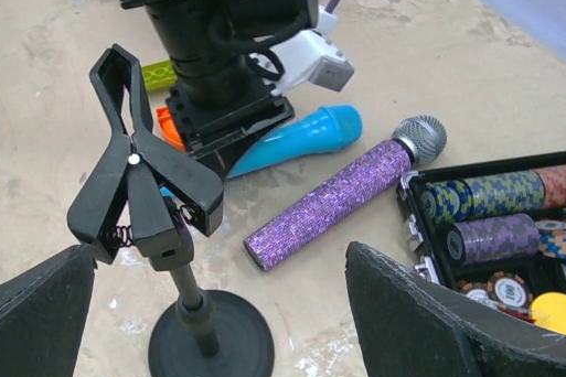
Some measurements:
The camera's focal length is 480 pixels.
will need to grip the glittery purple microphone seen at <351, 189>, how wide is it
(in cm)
About 3.9 cm.
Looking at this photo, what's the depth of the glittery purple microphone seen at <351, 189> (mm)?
About 458 mm.
